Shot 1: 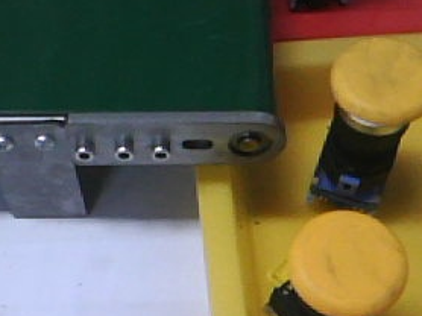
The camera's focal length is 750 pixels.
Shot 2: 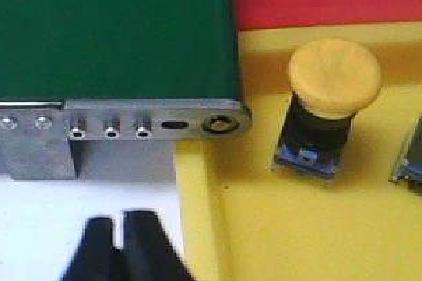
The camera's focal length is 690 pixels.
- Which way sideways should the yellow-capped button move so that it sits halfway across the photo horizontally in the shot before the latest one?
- left
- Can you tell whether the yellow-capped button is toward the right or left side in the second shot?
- right
